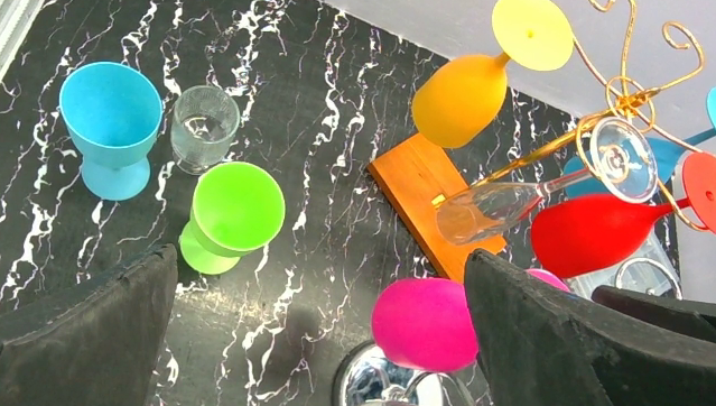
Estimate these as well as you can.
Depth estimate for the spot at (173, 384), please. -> The camera is 51.2 cm from the spot at (173, 384).
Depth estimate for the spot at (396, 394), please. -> The camera is 59.4 cm from the spot at (396, 394).
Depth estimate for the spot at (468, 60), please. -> The camera is 48.0 cm from the spot at (468, 60).
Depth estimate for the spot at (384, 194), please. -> The camera is 69.5 cm from the spot at (384, 194).
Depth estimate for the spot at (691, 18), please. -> The camera is 70.1 cm from the spot at (691, 18).
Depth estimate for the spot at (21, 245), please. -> The camera is 48.8 cm from the spot at (21, 245).
